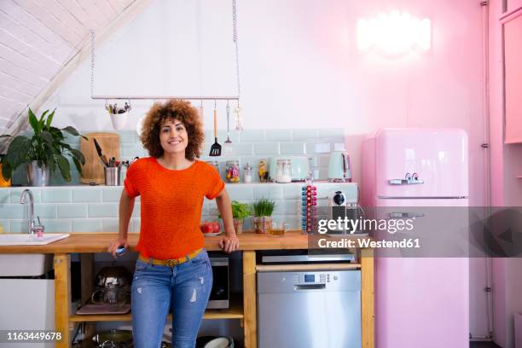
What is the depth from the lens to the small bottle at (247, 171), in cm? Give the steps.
Opposite edges: (248, 162), (247, 183)
Actual size across the line of sight: about 14.4 cm
Apparent size = sqrt((248 - 247)^2 + (183 - 162)^2) = 21 px
Focal length: about 440 px
Distance = focal length * actual size / apparent size = 440 * 14.4 / 21 = 301.7 cm
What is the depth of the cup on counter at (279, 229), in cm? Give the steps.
Opposite edges: (269, 229), (287, 229)
Actual size across the line of sight: about 11.3 cm
Apparent size = 287 - 269 = 18 px
Distance = focal length * actual size / apparent size = 440 * 11.3 / 18 = 276.2 cm
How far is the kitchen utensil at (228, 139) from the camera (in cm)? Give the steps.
Opposite edges: (227, 101), (227, 152)
Actual size across the line of sight: about 37.4 cm
Apparent size = 152 - 101 = 51 px
Distance = focal length * actual size / apparent size = 440 * 37.4 / 51 = 322.7 cm
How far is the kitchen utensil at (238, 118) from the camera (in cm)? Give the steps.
Opposite edges: (237, 106), (239, 130)
Actual size across the line of sight: about 17.1 cm
Apparent size = sqrt((239 - 237)^2 + (130 - 106)^2) = 24 px
Distance = focal length * actual size / apparent size = 440 * 17.1 / 24 = 313.5 cm
